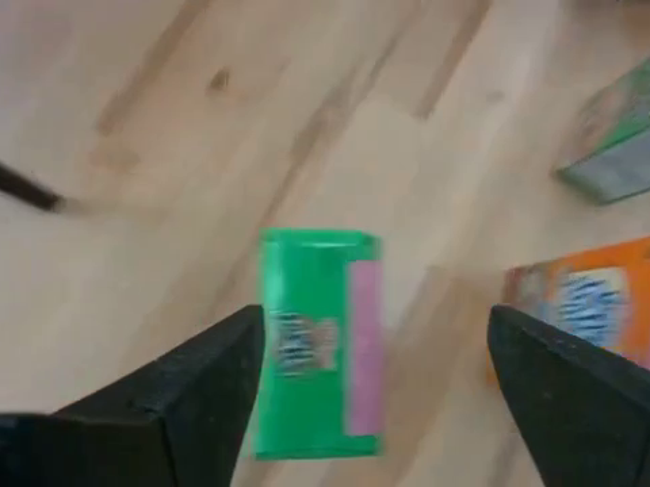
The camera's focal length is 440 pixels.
Input: Can you estimate how far the spot at pixel x=44, y=29 is from the green cereal box @ x=316, y=344? In millimeters, please.
Output: distance from the green cereal box @ x=316, y=344 to the spot at pixel x=44, y=29 is roughly 276 mm
Input: What depth would a depth sensor at the camera report for the green cereal box @ x=316, y=344? In millimeters, please.
Output: The image puts the green cereal box @ x=316, y=344 at a depth of 136 mm.
Input: Along the viewing direction, how far away is the spot at pixel x=44, y=29? In millimeters, please.
Output: The camera is separated from the spot at pixel x=44, y=29 by 276 mm.
Input: How far does the spot at pixel x=224, y=176 lie from the point of view of this shot? In millimeters, please.
Output: The spot at pixel x=224, y=176 is at a depth of 271 mm.
Input: What's the camera-distance offset of the spot at pixel x=236, y=280 beyond the spot at pixel x=239, y=409? In millimeters, please.
Output: Along the optical axis, the spot at pixel x=236, y=280 is offset behind the spot at pixel x=239, y=409 by 173 mm.
Input: How far does the spot at pixel x=39, y=226 lie from the point of view of this shot? In millimeters, please.
Output: The spot at pixel x=39, y=226 sits 256 mm from the camera.
